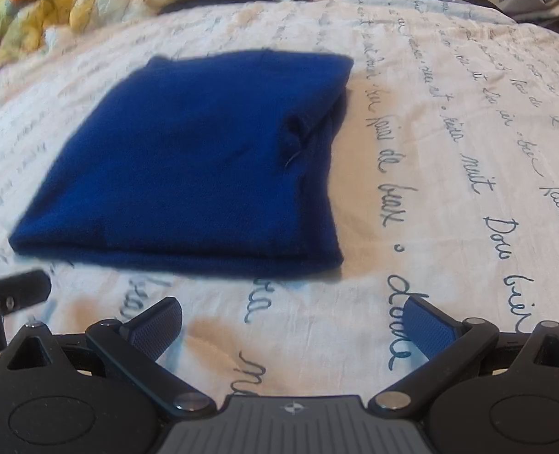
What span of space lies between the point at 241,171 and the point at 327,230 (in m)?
0.06

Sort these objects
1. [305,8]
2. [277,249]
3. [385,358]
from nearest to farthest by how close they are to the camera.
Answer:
[385,358]
[277,249]
[305,8]

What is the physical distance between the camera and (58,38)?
57.5 centimetres

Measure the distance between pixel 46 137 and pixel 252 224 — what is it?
29.4 centimetres

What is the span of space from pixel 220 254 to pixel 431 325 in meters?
0.10

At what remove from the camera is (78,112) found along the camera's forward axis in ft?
1.08

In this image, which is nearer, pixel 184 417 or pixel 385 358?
pixel 184 417

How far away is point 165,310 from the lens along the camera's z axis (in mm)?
116

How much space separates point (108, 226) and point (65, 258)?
43 millimetres

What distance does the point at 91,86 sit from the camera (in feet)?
1.26

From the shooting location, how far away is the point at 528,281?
0.490 feet

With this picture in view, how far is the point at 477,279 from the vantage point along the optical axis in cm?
15.6

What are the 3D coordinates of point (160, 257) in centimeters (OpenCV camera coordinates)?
(-6.3, 1.6, 17.4)

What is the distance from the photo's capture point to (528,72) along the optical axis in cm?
35.9

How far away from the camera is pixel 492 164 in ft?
0.72

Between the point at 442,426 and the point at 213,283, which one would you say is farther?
the point at 213,283

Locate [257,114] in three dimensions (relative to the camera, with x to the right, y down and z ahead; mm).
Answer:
(-15, -74, 218)

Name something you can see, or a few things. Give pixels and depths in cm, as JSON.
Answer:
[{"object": "bedspread", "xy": [504, 142], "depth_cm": 23.7}]
